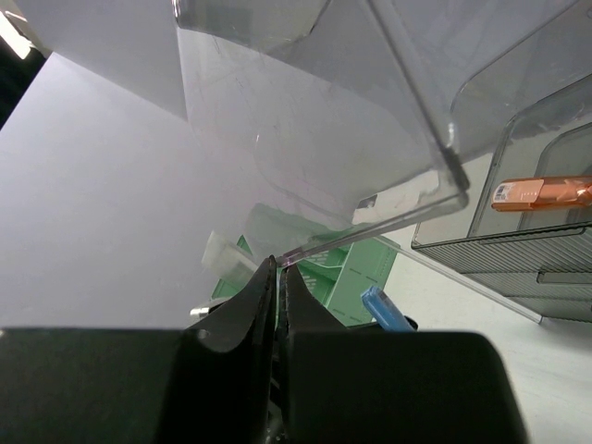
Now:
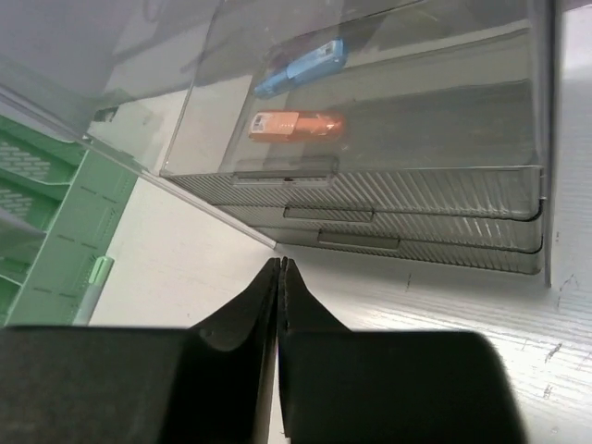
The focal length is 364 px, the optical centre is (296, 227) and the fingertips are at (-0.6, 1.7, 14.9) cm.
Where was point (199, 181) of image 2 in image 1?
[447, 249]
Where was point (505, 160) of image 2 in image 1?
out of view
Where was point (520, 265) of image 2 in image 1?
out of view
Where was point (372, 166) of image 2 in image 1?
out of view
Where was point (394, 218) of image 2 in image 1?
out of view
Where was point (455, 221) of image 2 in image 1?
out of view
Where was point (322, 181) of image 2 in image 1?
[572, 236]
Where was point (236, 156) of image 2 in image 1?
[482, 227]
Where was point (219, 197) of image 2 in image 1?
[468, 264]
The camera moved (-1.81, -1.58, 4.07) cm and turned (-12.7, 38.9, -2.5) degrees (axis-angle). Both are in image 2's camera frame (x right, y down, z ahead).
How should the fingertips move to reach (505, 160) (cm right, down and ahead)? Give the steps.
Same point in image 1: out of view, so can't triangulate
Depth by eye: about 14.6 cm
Right of the camera = (x - centre x) * depth / focal length = (505 - 296) * 14.6 / 364 = 8.4 cm
Down from the camera = (y - centre y) * depth / focal length = (160 - 227) * 14.6 / 364 = -2.7 cm
Offset = (right, down, depth) - fingertips = (8.4, -2.7, 14.6) - (-0.6, 1.7, 14.9) = (9.0, -4.4, -0.3) cm
Would the fingertips close on that exact spot? no
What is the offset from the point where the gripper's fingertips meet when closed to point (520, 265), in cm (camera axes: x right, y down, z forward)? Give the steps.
Same point in image 1: out of view, so can't triangulate
Depth by eye: about 24.1 cm
Right of the camera: about 15.0 cm
Down from the camera: about 2.5 cm
Offset = (right, down, depth) - fingertips = (15.0, 2.5, 24.1) - (-0.6, 1.7, 14.9) = (15.6, 0.8, 9.2) cm
Would the fingertips close on that exact spot? no
